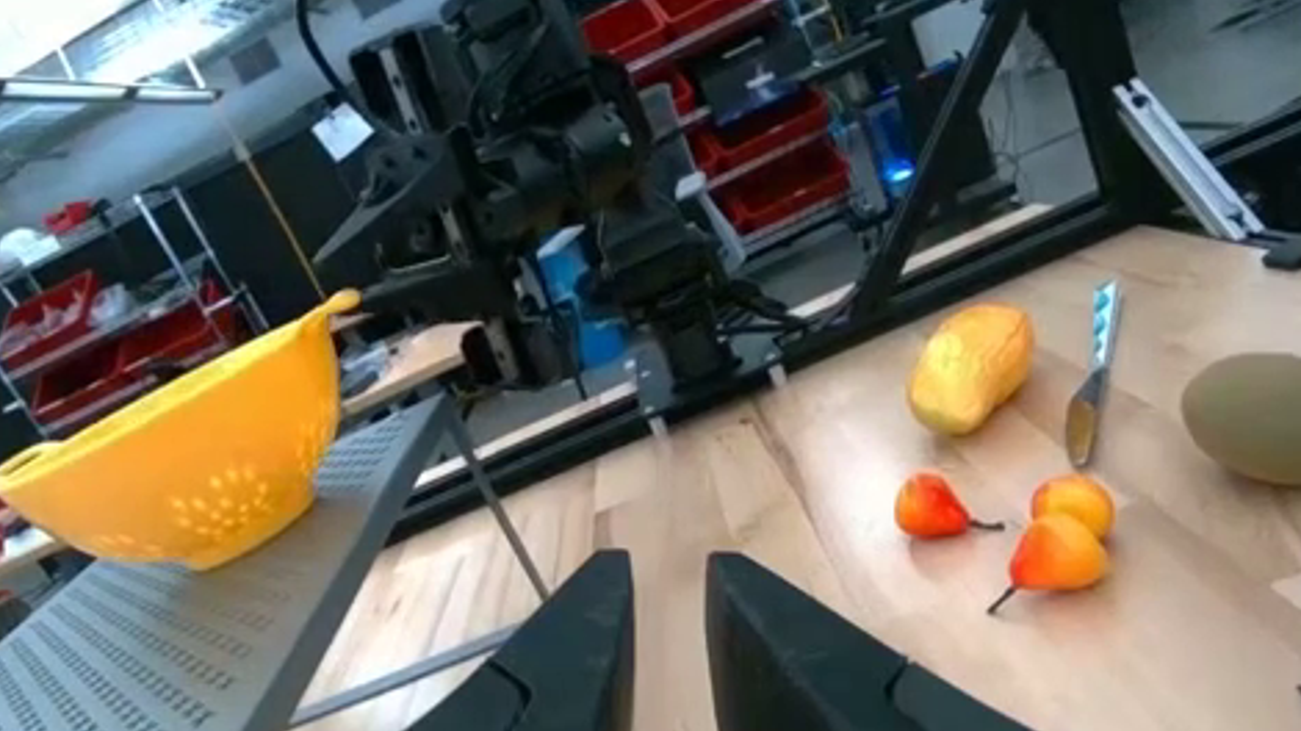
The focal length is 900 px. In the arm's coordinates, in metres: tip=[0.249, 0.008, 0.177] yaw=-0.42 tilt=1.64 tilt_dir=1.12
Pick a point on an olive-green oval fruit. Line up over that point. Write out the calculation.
Olive-green oval fruit: at (1283, 416)
Going straight down, the gripper lands: below the picture
Gap right in the picture ≈ 0.222 m
Gap up in the picture ≈ 0.238 m
Picture right, in the arm's axes = (cos(yaw), sin(yaw)) = (cos(-0.42), sin(-0.42)) = (0.913, -0.408)
Picture up, in the arm's axes = (-sin(yaw), cos(yaw)) = (0.408, 0.913)
Move = gap right × picture right + gap up × picture up = 0.222 × (0.913, -0.408) + 0.238 × (0.408, 0.913) = (0.300, 0.127) m
Goal = tip + move = (0.249, 0.008) + (0.300, 0.127) = (0.549, 0.135) m
Distance to move = √(0.300² + 0.127²) = 0.326 m
Lined up to begin with (within 0.02 m)? 0.326 ≥ 0.02, so no
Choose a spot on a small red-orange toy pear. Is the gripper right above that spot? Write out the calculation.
Small red-orange toy pear: at (1061, 555)
Going straight down, the gripper lands: below the picture
Gap right in the picture ≈ 0.123 m
Gap up in the picture ≈ 0.234 m
Picture right, in the arm's axes = (cos(yaw), sin(yaw)) = (cos(-0.42), sin(-0.42)) = (0.913, -0.408)
Picture up, in the arm's axes = (-sin(yaw), cos(yaw)) = (0.408, 0.913)
Move = gap right × picture right + gap up × picture up = 0.123 × (0.913, -0.408) + 0.234 × (0.408, 0.913) = (0.208, 0.163) m
Goal = tip + move = (0.249, 0.008) + (0.208, 0.163) = (0.457, 0.171) m
Distance to move = √(0.208² + 0.163²) = 0.264 m
Lined up (within 0.02 m)? 0.264 ≥ 0.02, so no
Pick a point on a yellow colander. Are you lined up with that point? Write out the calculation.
Yellow colander: at (181, 480)
Going straight down, the gripper lands: below the picture
Gap right in the picture ≈ -0.179 m
Gap up in the picture ≈ 0.226 m
Picture right, in the arm's axes = (cos(yaw), sin(yaw)) = (cos(-0.42), sin(-0.42)) = (0.913, -0.408)
Picture up, in the arm's axes = (-sin(yaw), cos(yaw)) = (0.408, 0.913)
Move = gap right × picture right + gap up × picture up = -0.179 × (0.913, -0.408) + 0.226 × (0.408, 0.913) = (-0.071, 0.279) m
Goal = tip + move = (0.249, 0.008) + (-0.071, 0.279) = (0.178, 0.287) m
Distance to move = √((-0.071)² + 0.279²) = 0.288 m
Lined up (within 0.02 m)? 0.288 ≥ 0.02, so no
